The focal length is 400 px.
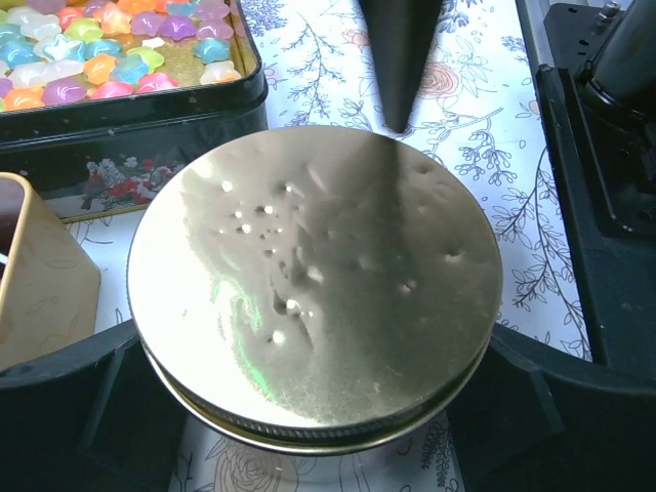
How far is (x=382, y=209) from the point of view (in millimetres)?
94

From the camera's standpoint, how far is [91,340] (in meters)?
0.094

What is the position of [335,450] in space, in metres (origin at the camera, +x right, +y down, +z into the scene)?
(0.003, 0.036, 0.073)

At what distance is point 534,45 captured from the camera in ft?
0.876

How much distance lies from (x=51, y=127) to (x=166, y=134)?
0.036 m

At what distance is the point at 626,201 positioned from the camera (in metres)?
0.188

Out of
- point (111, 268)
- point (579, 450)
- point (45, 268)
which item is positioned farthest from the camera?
point (111, 268)

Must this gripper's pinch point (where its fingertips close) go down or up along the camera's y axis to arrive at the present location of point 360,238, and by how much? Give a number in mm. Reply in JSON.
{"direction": "up", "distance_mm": 21}

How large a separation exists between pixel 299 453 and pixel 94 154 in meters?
0.129

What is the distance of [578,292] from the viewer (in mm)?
168

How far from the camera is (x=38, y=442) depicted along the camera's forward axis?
0.062m

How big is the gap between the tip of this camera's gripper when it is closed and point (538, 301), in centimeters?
9.0

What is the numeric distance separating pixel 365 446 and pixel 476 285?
39mm

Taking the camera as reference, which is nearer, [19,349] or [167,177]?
[19,349]

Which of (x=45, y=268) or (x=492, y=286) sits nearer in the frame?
(x=492, y=286)

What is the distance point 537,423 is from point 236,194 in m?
0.079

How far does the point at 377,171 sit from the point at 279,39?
193mm

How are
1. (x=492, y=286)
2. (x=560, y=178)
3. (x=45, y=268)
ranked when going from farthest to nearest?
(x=560, y=178), (x=45, y=268), (x=492, y=286)

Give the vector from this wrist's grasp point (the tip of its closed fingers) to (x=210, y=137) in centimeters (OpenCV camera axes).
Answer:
(-4.0, -6.1, 0.4)

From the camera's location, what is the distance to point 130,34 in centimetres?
23.4

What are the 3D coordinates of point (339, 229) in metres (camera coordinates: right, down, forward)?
(0.004, -0.005, 0.091)

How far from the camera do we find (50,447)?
6.4cm

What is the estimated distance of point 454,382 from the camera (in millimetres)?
75

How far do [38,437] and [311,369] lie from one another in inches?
1.73

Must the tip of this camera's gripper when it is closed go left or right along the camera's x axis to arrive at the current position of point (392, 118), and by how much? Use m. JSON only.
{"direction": "right", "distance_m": 0.019}

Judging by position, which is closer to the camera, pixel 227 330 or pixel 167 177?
pixel 227 330

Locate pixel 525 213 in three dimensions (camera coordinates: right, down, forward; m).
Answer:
(0.095, -0.017, 0.185)
